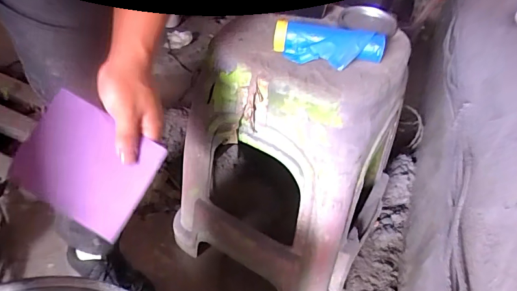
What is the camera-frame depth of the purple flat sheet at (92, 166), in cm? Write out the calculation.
Edges: (32, 132), (142, 198)
Physical span across the view ≈ 13.8 cm
Span in the image = sqrt((142 - 32)^2 + (198 - 132)^2) = 128 px
Focal length ≈ 400 px
Distance = focal length * physical span / span in the image = 400 * 13.8 / 128 = 43.1 cm
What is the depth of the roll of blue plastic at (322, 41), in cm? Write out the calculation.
Edges: (273, 38), (383, 55)
Physical span across the view ≈ 15.9 cm
Span in the image = sqrt((383 - 273)^2 + (55 - 38)^2) = 111 px
Distance = focal length * physical span / span in the image = 400 * 15.9 / 111 = 57.3 cm
